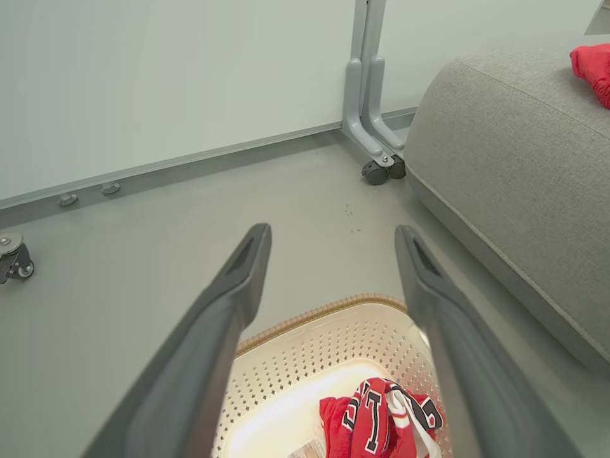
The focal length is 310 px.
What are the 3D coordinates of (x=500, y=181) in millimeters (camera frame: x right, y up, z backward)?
(286, 69, -434)

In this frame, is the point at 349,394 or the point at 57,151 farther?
the point at 57,151

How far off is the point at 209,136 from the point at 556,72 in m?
0.634

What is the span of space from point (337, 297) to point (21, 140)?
615 millimetres

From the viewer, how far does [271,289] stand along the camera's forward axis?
22.20 inches

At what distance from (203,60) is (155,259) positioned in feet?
1.268

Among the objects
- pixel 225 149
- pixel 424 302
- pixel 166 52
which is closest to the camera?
pixel 424 302

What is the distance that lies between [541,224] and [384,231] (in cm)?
30.1

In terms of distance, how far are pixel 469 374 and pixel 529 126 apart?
0.454m

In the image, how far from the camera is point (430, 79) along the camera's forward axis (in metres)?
0.849

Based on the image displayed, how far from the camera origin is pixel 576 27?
0.961 m

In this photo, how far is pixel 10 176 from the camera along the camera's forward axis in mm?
575

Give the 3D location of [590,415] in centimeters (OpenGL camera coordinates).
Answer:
(41.5, -27.4, -41.6)

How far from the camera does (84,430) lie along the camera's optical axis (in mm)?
421

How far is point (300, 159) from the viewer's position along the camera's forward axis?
2.710ft

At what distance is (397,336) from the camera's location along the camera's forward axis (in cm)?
40.2

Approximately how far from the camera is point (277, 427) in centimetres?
41.9

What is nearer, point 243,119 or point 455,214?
point 455,214

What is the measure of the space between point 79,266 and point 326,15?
2.253ft

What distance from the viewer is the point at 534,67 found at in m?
0.417

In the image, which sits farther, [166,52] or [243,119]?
[243,119]

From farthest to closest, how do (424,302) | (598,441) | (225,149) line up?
(225,149) → (598,441) → (424,302)

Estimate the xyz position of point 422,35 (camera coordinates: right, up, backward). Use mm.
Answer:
(295, 486, -741)
